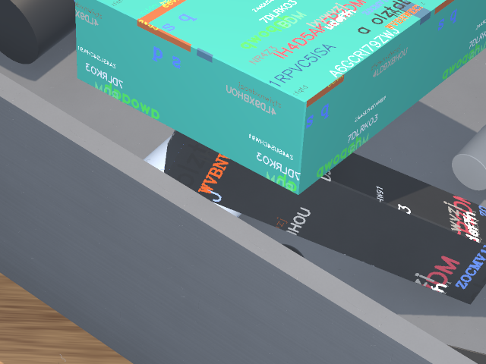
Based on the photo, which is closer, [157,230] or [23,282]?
[157,230]

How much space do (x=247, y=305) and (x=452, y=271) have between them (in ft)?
0.59

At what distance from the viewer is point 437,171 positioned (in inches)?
38.69

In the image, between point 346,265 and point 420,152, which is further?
point 420,152

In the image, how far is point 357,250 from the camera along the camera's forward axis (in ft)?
2.88

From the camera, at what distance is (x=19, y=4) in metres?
1.00

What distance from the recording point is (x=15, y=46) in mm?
1034

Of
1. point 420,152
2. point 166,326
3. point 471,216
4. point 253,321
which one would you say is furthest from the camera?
point 420,152

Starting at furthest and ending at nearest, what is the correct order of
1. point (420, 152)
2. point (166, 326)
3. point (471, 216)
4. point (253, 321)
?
point (420, 152)
point (471, 216)
point (166, 326)
point (253, 321)

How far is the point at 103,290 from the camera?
0.85 m

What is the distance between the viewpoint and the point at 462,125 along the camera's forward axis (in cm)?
101.1

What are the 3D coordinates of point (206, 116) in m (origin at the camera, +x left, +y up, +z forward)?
(0.020, 0.035, 0.804)

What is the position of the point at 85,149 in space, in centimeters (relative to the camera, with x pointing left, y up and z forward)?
(8.0, 1.6, 76.5)

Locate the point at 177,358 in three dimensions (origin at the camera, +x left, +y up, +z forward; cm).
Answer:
(3.7, -9.9, 84.1)

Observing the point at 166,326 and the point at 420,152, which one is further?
the point at 420,152

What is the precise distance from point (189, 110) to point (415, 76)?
131mm

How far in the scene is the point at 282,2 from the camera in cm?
82.1

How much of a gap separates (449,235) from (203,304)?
0.550 ft

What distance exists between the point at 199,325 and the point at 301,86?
0.466 ft

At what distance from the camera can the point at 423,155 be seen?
992 mm

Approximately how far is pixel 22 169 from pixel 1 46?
244 mm

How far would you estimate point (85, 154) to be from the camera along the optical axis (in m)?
0.77

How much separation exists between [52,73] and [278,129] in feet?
1.02
